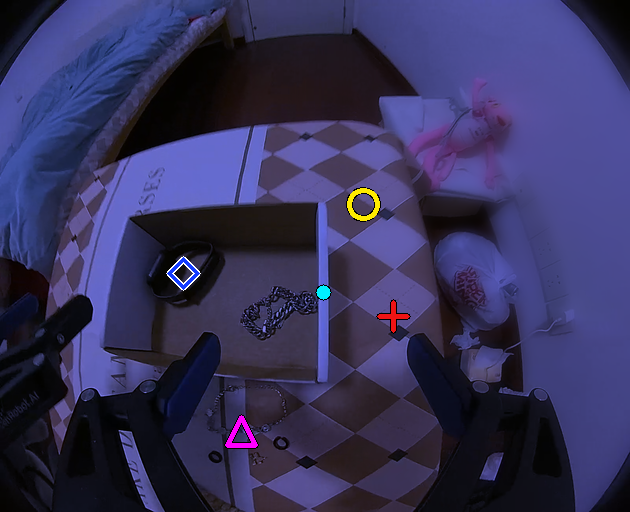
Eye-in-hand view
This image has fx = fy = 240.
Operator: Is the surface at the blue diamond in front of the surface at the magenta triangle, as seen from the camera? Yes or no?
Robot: No
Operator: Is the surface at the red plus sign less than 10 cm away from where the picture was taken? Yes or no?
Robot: No
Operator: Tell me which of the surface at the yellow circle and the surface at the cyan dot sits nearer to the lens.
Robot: The surface at the cyan dot
